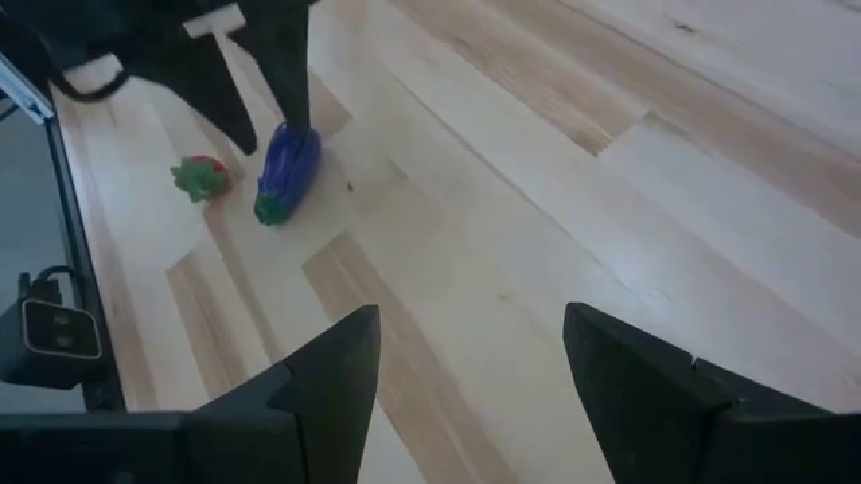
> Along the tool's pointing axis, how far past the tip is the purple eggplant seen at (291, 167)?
19.2 cm.
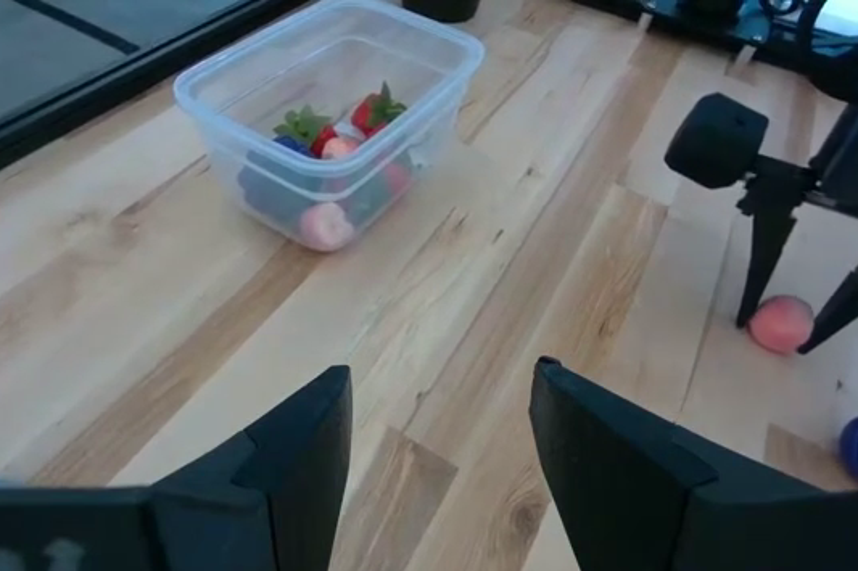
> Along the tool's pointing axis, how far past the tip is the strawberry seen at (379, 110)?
30.8 cm.
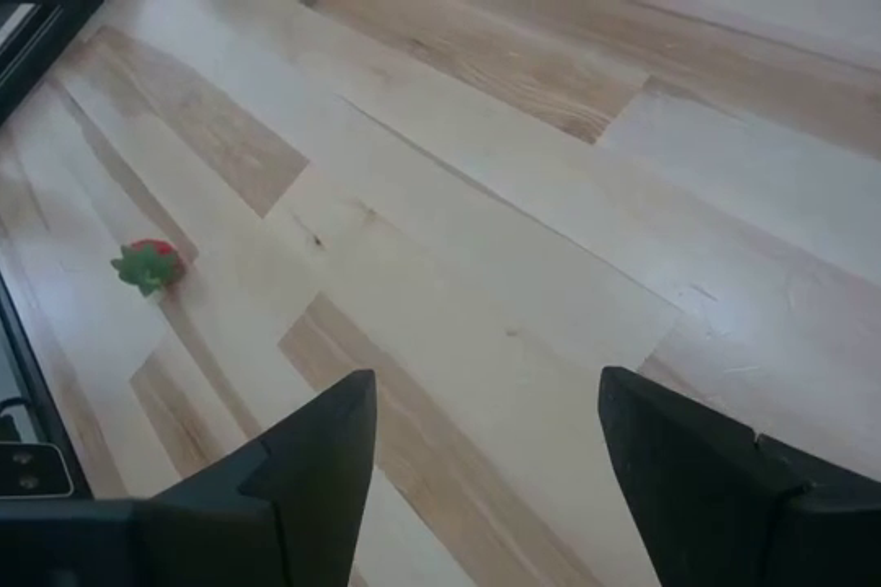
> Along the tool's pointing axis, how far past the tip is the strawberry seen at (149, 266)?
21.3 cm.
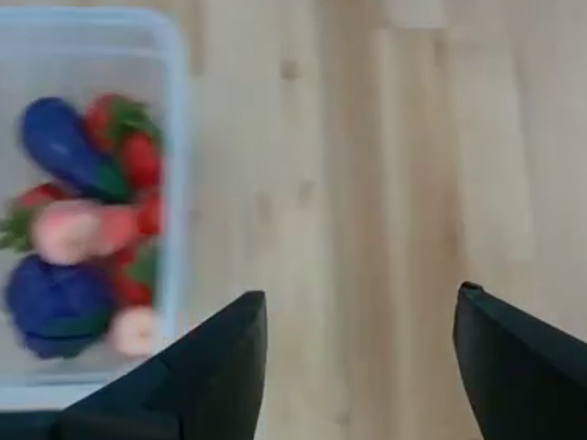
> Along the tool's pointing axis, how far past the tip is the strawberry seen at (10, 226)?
15.4 cm.
